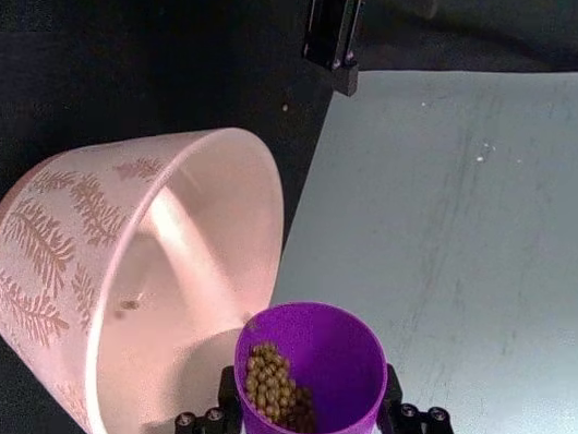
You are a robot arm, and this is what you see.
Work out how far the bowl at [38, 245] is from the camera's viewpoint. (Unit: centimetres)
13.6 cm

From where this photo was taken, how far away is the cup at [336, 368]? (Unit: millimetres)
166 mm

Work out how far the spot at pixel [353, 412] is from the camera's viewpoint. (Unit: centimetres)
16.4 cm

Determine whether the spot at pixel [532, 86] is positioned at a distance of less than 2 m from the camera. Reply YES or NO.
YES

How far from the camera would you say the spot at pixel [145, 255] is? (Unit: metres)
0.234 m

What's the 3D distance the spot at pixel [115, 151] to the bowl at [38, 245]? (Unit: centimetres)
4.3 cm

